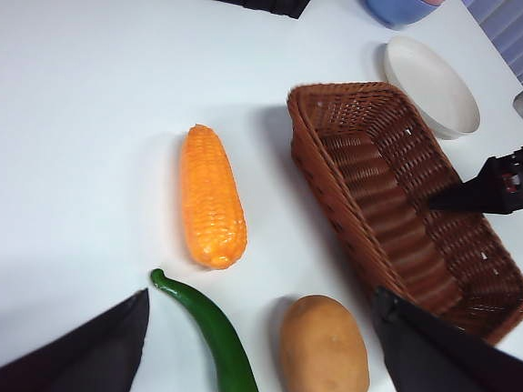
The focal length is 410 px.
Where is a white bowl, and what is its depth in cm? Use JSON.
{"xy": [432, 86], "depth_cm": 71.2}
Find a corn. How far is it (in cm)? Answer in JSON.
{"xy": [211, 196], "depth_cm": 32.5}
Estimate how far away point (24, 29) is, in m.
0.371
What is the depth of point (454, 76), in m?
0.738
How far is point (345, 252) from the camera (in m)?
0.425
